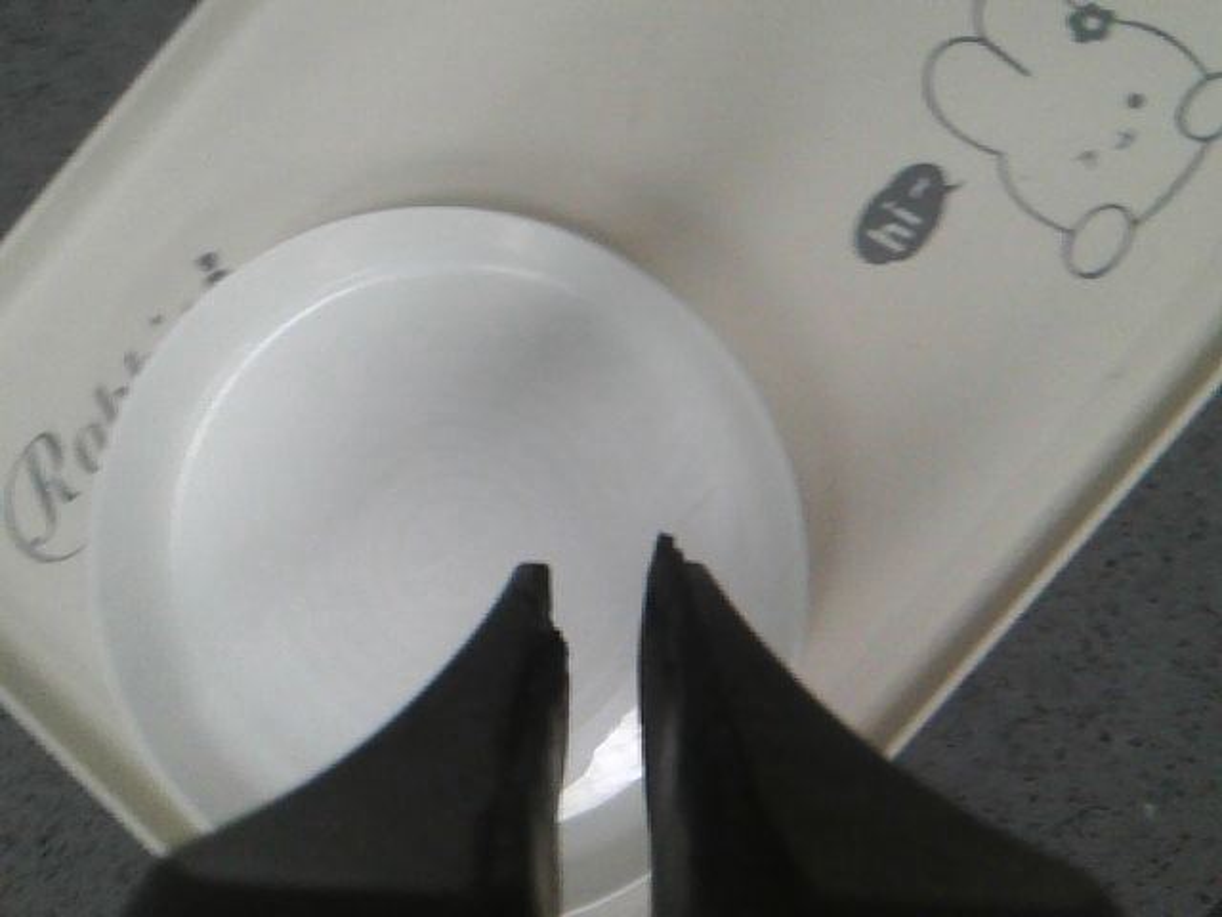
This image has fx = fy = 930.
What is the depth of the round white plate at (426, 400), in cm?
23.9
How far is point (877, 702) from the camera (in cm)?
24.1
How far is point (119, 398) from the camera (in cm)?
26.6
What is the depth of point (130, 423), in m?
0.245
